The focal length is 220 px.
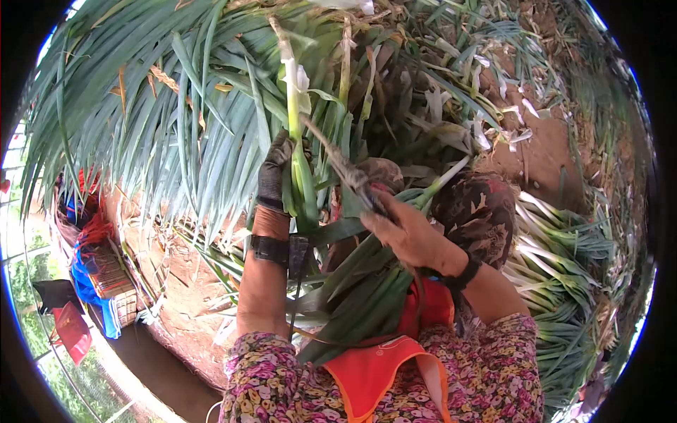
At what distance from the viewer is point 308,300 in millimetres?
323

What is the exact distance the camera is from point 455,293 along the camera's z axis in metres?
0.303

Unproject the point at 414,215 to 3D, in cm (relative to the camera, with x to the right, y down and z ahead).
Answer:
(10.2, 0.2, 25.4)

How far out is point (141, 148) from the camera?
1.222 feet

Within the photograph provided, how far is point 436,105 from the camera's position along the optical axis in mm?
581

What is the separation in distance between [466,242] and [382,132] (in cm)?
47.1

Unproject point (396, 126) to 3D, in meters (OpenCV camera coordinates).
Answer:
(0.212, -0.280, 0.639)

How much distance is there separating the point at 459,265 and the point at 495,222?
0.456 ft

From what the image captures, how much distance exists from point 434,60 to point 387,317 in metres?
0.949

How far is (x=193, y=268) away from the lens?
78.9 cm

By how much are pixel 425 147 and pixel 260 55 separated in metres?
0.539

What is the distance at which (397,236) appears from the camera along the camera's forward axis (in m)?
0.243

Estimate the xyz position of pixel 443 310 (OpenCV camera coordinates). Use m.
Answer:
(0.197, 0.170, 0.314)

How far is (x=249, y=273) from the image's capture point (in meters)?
0.305

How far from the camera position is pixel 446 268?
0.239 meters

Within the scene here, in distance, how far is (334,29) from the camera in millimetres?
403

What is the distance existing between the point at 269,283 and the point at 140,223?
0.508 meters

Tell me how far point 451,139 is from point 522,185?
42.6cm
